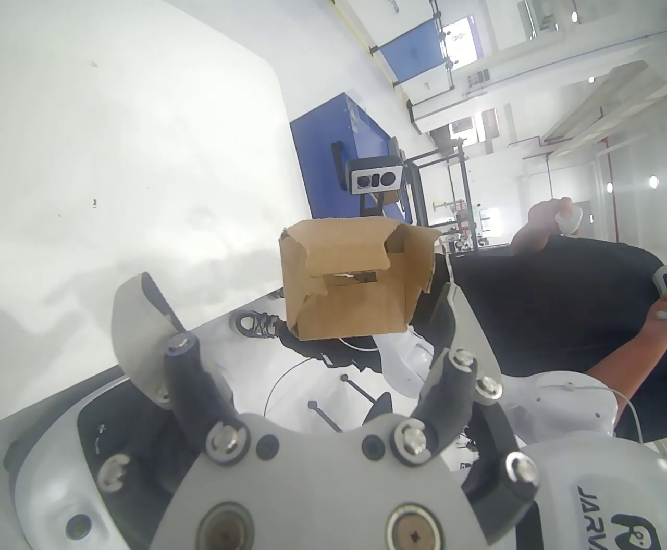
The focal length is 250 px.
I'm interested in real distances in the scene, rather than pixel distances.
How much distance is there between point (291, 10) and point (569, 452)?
3.320m

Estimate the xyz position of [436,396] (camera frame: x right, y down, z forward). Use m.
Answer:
(0.034, 0.036, 0.073)

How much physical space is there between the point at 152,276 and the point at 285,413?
139.6cm

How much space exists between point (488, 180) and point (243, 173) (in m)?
7.092

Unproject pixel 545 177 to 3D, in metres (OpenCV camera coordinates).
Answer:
(5.062, -2.220, 5.398)

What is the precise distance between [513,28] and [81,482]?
7.620 m

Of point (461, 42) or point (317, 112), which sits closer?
point (317, 112)

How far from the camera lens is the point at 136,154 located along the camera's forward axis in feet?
1.186

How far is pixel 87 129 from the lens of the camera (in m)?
0.310

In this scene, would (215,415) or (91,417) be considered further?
(91,417)

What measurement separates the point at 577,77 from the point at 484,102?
158.1cm

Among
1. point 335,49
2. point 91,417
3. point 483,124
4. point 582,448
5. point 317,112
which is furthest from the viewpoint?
point 483,124

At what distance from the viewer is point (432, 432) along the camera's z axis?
0.062 m

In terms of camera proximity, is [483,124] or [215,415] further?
[483,124]

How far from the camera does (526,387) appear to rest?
382 mm

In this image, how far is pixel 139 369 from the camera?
0.074 metres

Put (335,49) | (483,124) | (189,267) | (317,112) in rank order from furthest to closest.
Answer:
(483,124) → (335,49) → (317,112) → (189,267)

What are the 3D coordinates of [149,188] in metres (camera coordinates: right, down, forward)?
(-0.269, -0.133, 0.373)

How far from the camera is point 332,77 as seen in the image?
2.647 m

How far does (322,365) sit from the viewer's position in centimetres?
187.4

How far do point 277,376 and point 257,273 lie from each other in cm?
109.7

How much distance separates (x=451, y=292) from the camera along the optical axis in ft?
0.393

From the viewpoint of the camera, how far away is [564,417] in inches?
12.50
